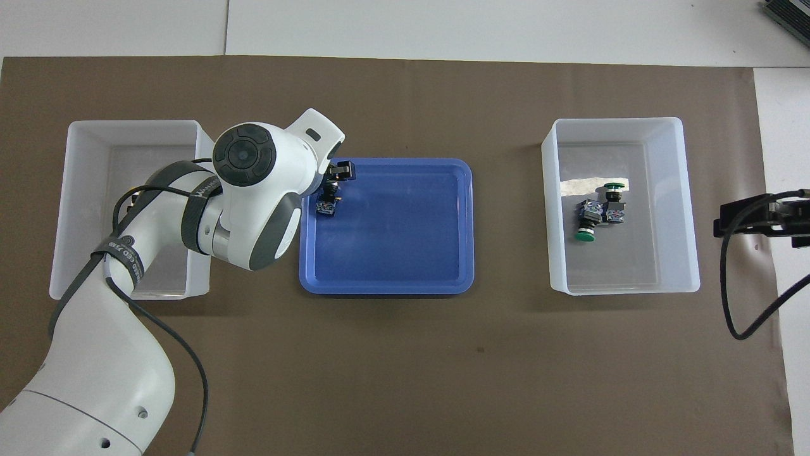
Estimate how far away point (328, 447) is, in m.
0.820
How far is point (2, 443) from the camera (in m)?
0.317
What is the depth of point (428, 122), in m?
0.917
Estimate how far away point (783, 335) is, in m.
0.855
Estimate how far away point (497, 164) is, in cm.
89.8
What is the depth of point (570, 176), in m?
0.895
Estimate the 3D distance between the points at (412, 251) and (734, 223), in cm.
54.0
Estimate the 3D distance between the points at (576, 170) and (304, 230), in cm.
56.8
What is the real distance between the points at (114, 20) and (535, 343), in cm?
111.7
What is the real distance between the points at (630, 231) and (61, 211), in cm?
108.6
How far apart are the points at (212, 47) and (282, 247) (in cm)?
61.1
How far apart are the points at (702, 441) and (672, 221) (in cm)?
42.1
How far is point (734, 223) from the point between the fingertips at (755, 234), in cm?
9.7
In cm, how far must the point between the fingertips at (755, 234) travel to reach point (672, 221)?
36.3
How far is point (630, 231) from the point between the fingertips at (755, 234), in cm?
37.8
